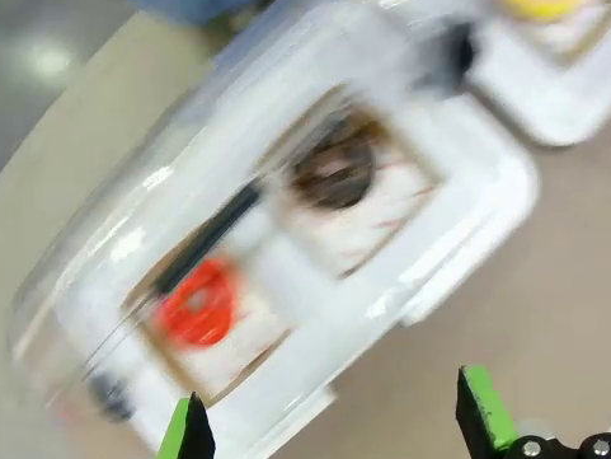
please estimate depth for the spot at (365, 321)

Around 43.7 cm

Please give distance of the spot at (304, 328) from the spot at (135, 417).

Around 21.6 cm

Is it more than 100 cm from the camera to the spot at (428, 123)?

No

